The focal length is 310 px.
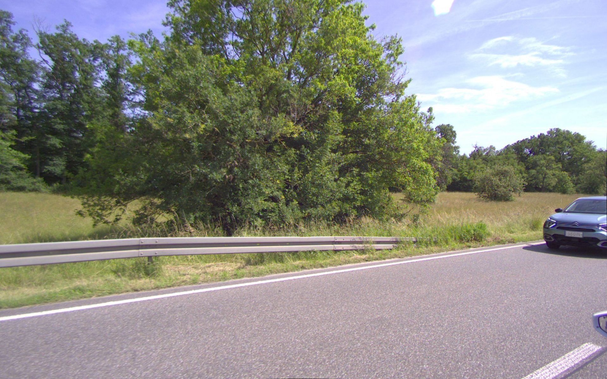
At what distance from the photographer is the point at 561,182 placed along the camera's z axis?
7931 centimetres

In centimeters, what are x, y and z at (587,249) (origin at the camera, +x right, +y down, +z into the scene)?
(781, 155, 864)

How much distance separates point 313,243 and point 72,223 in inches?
871

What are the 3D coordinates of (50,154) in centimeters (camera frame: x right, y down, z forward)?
(-3407, -479, 4148)

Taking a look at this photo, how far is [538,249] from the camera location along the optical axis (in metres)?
8.66

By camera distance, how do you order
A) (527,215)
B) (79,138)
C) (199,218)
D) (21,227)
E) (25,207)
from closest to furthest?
1. (199,218)
2. (527,215)
3. (21,227)
4. (25,207)
5. (79,138)

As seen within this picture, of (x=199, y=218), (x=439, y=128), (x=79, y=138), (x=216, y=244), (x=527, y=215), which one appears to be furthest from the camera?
(x=439, y=128)

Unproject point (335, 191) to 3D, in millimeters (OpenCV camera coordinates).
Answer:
(1196, -18, 12603)

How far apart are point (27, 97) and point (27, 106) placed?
1156 millimetres

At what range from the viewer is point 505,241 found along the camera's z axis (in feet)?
32.9

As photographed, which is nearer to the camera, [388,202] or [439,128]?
[388,202]

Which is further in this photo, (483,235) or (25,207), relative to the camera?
(25,207)

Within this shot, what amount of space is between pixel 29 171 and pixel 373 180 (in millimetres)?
49224

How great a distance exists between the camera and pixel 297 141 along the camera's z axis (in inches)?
549

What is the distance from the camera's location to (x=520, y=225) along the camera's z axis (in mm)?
14722

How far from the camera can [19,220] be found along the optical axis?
20.1 metres

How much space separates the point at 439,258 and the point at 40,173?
54.3 m

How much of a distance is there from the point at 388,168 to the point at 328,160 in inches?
179

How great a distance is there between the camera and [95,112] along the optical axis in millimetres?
42366

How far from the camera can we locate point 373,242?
7.92 metres

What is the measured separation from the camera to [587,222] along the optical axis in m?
9.33

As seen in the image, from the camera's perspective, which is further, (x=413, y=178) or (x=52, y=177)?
(x=52, y=177)

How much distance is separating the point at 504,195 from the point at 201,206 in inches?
1975
